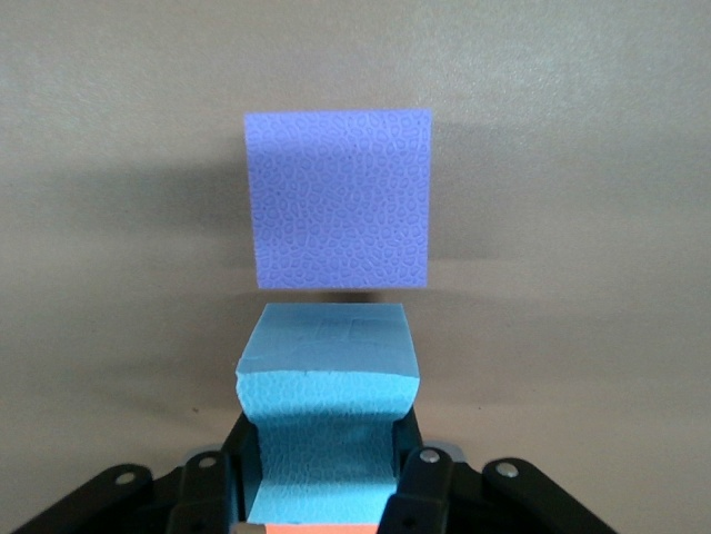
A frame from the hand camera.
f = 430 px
From where the picture was taken, the purple block @ (x=339, y=178) is about 138mm away.
The purple block @ (x=339, y=178) measures 58mm across.
distance from the blue block @ (x=329, y=375) to the purple block @ (x=339, y=178) is roughly 62mm
